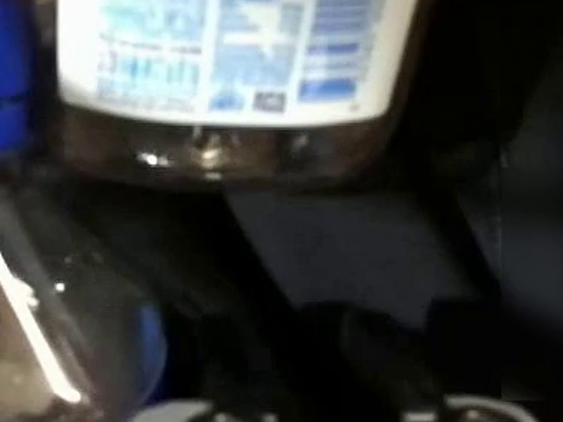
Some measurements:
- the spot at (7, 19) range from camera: 0.140 meters
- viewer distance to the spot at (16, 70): 0.143 meters
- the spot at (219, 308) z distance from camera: 0.185 meters
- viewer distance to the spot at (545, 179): 0.203 meters
